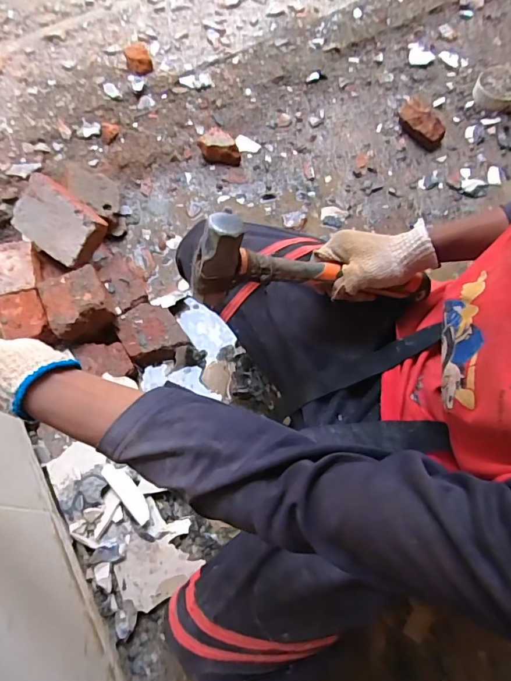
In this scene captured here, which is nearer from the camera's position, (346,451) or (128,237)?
(346,451)

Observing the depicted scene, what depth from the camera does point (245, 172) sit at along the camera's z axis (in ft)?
3.282

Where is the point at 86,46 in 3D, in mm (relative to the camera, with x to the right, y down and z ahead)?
(-433, -753, 1129)

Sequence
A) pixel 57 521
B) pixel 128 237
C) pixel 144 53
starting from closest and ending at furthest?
pixel 57 521 < pixel 128 237 < pixel 144 53

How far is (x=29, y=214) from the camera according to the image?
31.93 inches

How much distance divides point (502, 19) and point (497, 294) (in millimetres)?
1268

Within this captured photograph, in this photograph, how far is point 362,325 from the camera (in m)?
0.567

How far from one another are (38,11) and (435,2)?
106.8 centimetres

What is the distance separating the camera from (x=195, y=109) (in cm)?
104.2

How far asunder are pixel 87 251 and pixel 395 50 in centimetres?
93.3

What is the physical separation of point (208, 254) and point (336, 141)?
734mm

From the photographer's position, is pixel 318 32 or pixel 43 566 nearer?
pixel 43 566

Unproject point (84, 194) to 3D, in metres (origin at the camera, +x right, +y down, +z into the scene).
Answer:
(-0.337, -0.289, 0.871)

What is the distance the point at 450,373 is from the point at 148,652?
597mm

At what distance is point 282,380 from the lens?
593mm

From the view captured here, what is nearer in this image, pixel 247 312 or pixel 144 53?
pixel 247 312

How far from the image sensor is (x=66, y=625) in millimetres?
531

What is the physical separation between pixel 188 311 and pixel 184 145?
16.47 inches

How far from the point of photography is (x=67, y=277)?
2.568ft

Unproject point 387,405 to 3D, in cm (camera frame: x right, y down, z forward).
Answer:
(14.6, 7.2, 48.7)

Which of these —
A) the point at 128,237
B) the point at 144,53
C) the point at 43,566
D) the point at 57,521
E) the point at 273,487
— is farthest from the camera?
the point at 144,53

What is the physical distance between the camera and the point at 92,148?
39.40 inches

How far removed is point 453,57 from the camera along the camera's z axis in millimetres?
1108
